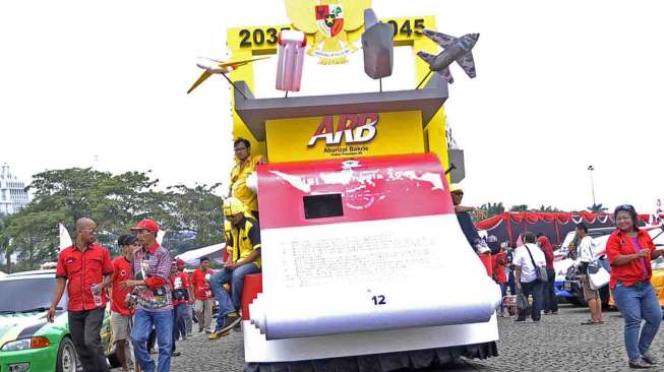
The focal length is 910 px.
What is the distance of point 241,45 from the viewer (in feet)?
33.2

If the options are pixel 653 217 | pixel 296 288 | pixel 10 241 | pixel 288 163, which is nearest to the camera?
pixel 296 288

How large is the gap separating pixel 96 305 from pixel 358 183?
2.96 meters

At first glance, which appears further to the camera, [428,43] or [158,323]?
[428,43]

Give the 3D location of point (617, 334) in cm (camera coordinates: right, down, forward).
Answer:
(371, 193, 1177)

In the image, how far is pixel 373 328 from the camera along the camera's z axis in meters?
6.90

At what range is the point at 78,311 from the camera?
8906 millimetres

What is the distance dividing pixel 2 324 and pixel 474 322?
5.43m

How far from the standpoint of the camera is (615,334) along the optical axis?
11.8 metres

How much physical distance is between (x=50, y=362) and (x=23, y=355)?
34 centimetres

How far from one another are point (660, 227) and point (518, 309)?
2981 millimetres

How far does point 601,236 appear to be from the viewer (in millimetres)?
19562

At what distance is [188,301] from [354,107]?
35.5ft

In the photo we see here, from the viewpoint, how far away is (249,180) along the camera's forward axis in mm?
8234

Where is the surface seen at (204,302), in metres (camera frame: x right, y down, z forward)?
(-2.80, 2.57, 20.00)

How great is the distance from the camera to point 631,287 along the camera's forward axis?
8.02m

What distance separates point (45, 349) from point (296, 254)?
365 centimetres

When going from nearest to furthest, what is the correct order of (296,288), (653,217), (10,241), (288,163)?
(296,288), (288,163), (653,217), (10,241)

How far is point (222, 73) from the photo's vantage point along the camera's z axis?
27.2 feet

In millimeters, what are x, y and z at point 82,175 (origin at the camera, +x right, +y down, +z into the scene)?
(-15141, -649, 55094)

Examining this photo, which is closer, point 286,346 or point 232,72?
point 286,346

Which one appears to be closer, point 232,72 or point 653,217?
point 232,72

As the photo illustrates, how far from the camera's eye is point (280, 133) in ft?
28.5
